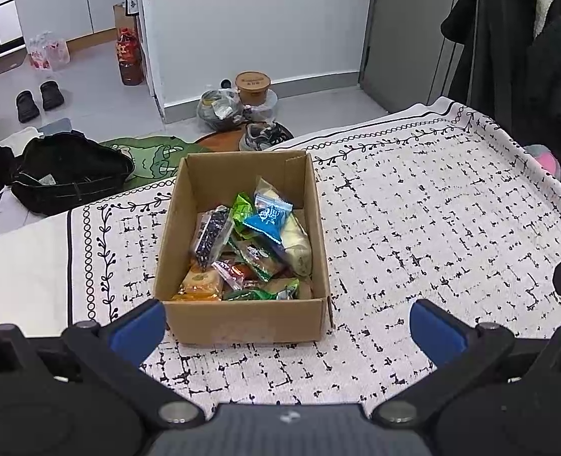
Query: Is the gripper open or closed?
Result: The gripper is open.
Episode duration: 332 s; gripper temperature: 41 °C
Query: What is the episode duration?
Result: 332 s
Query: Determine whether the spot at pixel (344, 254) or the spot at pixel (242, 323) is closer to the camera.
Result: The nearer one is the spot at pixel (242, 323).
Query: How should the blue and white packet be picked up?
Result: Grip it gently so it doesn't tear.
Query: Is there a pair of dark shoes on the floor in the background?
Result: Yes, there is.
